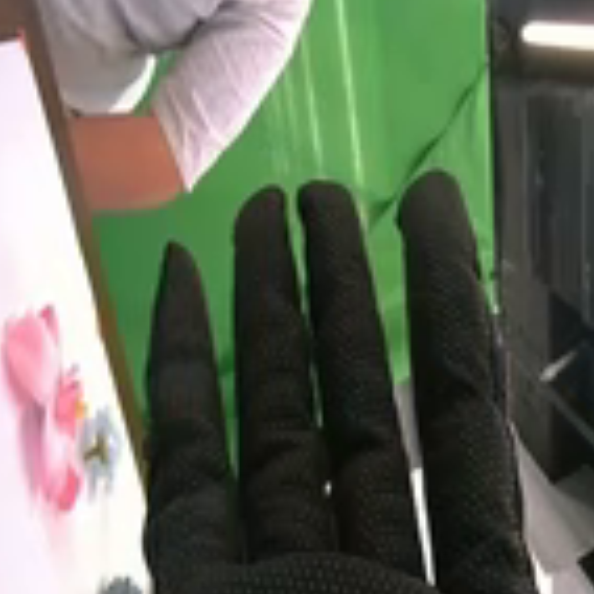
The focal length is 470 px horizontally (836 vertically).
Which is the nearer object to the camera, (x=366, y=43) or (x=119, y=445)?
(x=119, y=445)

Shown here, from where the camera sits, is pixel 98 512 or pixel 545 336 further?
pixel 545 336

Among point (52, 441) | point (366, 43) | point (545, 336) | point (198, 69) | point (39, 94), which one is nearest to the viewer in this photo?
point (52, 441)

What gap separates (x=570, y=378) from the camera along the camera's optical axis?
282.2 cm

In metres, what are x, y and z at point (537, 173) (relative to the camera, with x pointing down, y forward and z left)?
(-0.381, 2.525, -1.321)

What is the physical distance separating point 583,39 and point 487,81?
34.52 inches

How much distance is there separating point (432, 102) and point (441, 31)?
0.121 m

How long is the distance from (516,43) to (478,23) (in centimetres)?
134.3

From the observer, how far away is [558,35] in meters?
2.184

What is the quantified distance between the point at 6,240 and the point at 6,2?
13.1 centimetres

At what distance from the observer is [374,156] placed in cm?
151.8

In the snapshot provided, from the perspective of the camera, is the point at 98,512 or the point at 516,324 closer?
the point at 98,512

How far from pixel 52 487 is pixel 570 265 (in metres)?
2.614

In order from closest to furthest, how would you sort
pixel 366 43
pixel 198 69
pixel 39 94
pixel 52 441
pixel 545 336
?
pixel 52 441 → pixel 39 94 → pixel 198 69 → pixel 366 43 → pixel 545 336

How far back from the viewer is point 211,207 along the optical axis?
1.450 meters

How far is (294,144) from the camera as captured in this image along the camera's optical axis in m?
1.472

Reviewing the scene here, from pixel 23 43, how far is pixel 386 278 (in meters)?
1.325

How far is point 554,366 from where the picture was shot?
283.8 centimetres

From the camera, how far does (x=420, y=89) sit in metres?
1.487

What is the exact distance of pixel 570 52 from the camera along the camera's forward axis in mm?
2263

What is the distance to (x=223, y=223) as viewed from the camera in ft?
4.811

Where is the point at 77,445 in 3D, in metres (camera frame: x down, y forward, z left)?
(0.063, 0.363, 0.164)

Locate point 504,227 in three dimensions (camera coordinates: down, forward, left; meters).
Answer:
(-0.243, 2.889, -1.297)
